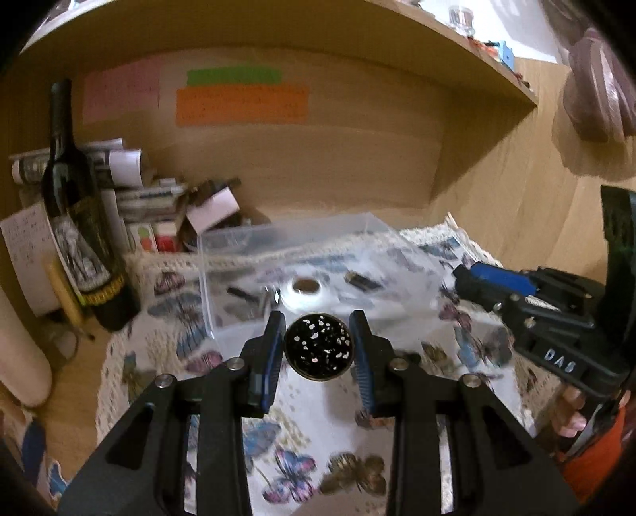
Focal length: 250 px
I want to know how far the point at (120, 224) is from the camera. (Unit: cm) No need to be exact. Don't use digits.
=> twenty-two centimetres
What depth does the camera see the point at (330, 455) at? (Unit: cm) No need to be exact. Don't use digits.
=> fifteen centimetres
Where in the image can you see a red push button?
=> no red push button in this image
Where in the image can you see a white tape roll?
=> (304, 292)
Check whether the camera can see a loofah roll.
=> no
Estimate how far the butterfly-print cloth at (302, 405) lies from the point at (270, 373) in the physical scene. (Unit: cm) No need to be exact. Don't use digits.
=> fourteen centimetres
